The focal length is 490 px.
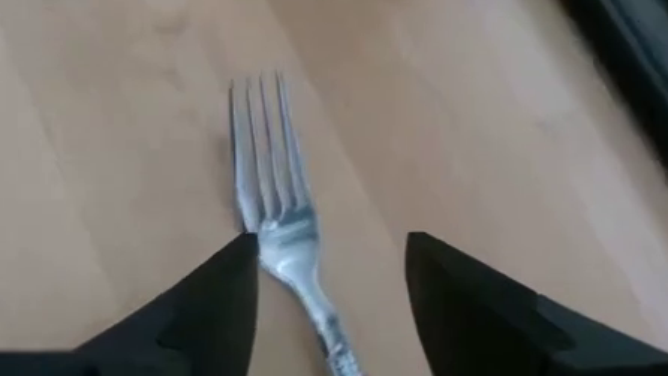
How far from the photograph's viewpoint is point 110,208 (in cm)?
14.2

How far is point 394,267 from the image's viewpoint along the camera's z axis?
178 mm

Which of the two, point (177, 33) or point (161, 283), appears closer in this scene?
point (161, 283)

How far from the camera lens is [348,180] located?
7.07 inches

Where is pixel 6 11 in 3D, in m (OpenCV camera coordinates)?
(-0.107, -0.058, 0.144)

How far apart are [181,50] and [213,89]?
0.72 inches

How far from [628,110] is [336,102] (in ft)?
0.531

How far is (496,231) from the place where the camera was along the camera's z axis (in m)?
0.201

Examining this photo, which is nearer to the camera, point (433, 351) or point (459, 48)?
point (433, 351)

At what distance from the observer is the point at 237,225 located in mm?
158

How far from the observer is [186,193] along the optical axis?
15.4 cm

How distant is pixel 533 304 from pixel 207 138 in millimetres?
118

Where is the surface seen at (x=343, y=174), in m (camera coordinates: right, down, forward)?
(0.003, -0.005, 0.180)

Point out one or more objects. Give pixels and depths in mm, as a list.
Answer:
- fork [285,238]: 160 mm

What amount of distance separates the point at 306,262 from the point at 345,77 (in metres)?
0.077

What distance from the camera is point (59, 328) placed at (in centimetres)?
12.9

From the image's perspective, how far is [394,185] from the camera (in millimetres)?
187

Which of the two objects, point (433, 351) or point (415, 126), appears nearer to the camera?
point (433, 351)
